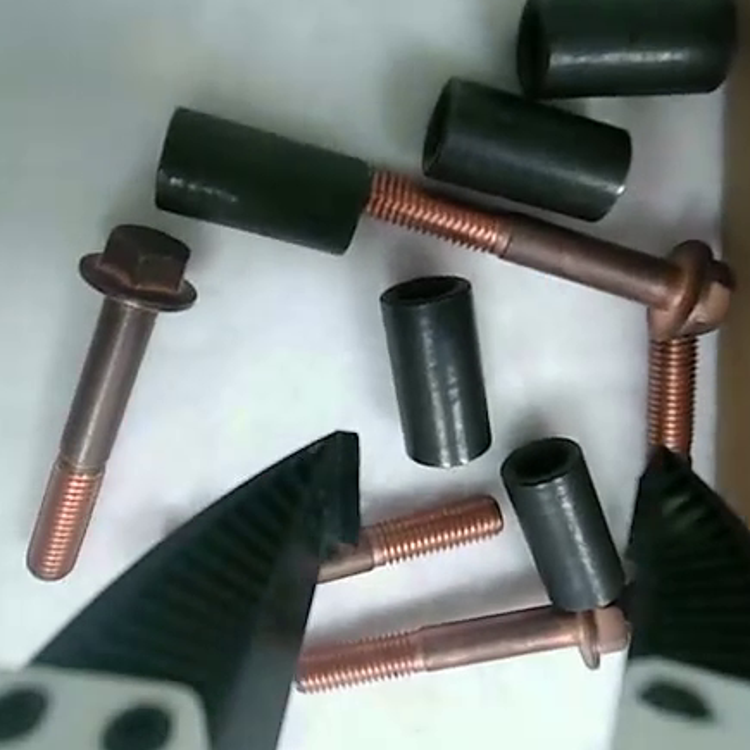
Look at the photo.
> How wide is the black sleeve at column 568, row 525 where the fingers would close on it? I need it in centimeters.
About 1.7 cm, judging by the image.
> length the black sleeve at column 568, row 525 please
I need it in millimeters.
Around 38 mm long.
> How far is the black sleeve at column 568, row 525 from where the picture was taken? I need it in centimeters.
Roughly 16.1 cm from the viewpoint.
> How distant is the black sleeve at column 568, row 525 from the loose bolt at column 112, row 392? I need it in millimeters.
Close to 94 mm.
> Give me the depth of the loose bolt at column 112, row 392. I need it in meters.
It's roughly 0.143 m from the lens.
